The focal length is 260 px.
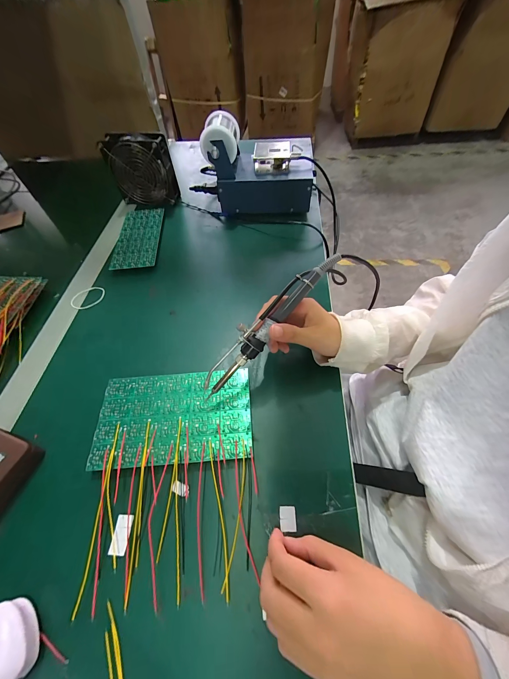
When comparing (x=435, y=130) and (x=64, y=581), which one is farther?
(x=435, y=130)

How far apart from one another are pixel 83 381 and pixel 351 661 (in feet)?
1.202

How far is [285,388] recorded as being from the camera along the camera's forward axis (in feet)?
1.075

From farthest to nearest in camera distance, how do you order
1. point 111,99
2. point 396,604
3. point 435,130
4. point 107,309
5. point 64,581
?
point 435,130 → point 111,99 → point 107,309 → point 64,581 → point 396,604

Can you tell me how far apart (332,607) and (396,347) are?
0.264m

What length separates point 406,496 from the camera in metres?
0.290

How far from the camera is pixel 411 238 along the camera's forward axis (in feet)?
4.998

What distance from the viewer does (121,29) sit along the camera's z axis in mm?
514

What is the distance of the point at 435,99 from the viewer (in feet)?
5.783

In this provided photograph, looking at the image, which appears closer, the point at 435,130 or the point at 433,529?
the point at 433,529

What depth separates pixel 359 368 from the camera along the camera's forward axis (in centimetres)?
32.5

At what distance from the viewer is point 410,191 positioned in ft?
5.664

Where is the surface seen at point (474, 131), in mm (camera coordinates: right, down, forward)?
(1678, -1585, 1916)

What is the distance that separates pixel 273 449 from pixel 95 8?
0.828m

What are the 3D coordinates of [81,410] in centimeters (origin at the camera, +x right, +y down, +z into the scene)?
(-21.5, 8.8, 32.3)

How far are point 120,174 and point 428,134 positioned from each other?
2.444 metres

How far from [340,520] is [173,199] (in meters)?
0.616

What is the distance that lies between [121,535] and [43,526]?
0.094 m

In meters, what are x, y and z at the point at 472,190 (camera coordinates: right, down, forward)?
(1.417, -0.963, 1.637)

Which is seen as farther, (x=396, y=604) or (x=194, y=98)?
(x=194, y=98)

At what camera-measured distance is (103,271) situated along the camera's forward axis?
0.438 metres

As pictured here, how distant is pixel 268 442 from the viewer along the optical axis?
287mm

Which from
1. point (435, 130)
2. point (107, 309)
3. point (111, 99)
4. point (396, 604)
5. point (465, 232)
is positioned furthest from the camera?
point (435, 130)
